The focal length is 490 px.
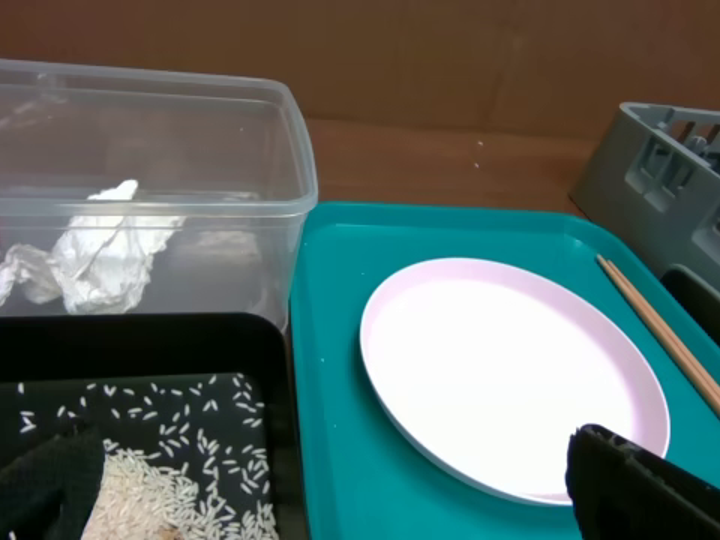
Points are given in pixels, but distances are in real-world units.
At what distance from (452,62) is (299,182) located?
40.0cm

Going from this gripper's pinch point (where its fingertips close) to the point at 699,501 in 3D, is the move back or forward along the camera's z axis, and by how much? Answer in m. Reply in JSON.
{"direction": "back", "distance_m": 0.029}

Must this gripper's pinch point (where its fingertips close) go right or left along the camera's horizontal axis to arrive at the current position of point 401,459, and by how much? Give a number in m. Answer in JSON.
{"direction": "right", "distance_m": 0.027}

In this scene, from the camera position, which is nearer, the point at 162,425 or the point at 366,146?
the point at 162,425

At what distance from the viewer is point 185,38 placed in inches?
20.58

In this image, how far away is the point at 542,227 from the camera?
0.464 metres

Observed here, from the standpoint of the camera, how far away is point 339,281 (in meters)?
0.365

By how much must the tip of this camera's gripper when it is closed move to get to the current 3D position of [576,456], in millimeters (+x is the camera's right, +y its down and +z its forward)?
(47, 2, 0)

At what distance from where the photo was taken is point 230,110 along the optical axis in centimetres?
37.4

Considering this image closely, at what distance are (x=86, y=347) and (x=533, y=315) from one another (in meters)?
0.293

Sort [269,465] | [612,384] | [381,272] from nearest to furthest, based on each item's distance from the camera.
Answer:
[269,465], [612,384], [381,272]

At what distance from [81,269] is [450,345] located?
8.95 inches

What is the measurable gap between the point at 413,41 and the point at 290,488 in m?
0.510

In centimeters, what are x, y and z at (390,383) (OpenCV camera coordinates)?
(1.8, 6.8, 29.5)

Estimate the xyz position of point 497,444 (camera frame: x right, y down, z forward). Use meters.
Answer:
(0.077, 0.099, 0.277)

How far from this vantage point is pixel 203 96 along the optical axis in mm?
365

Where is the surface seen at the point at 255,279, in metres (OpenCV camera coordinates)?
(-0.059, 0.006, 0.275)

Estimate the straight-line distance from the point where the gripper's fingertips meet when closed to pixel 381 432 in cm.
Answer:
18.8

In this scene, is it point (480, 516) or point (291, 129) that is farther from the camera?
point (291, 129)

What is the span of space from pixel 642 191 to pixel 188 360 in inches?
16.48

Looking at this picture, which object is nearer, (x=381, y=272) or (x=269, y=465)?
(x=269, y=465)

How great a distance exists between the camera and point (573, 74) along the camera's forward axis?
2.054 feet

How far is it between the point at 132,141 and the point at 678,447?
434 millimetres

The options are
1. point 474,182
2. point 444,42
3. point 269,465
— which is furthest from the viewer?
point 444,42

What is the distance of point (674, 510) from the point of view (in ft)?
0.225

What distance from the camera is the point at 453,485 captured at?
256 mm

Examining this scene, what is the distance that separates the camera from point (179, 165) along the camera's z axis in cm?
39.7
